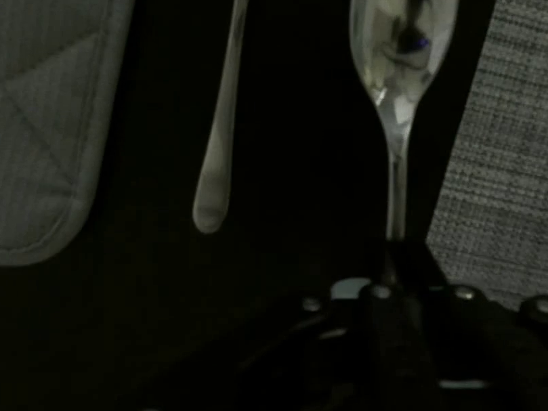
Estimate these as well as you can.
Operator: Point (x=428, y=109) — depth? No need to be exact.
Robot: Approximately 20cm.
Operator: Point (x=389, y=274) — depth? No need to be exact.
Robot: Approximately 14cm.
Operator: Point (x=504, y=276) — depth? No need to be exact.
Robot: Approximately 21cm.
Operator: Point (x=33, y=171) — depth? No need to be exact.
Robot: Approximately 20cm.
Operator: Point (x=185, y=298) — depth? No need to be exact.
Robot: Approximately 22cm.
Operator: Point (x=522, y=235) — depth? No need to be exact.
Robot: Approximately 21cm.
